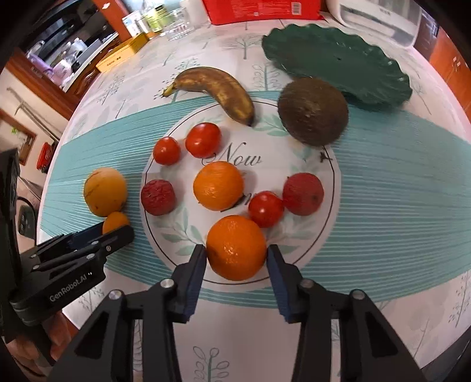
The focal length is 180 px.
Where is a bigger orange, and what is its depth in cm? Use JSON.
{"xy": [236, 247], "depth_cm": 10.5}
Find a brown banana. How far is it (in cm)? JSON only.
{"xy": [219, 90], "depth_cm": 16.3}
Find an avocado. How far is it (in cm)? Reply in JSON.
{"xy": [313, 112], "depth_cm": 11.3}
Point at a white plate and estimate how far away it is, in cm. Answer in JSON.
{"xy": [294, 164], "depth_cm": 15.6}
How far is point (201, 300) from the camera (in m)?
0.141
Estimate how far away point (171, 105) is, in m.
0.213
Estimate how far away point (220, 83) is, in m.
0.162
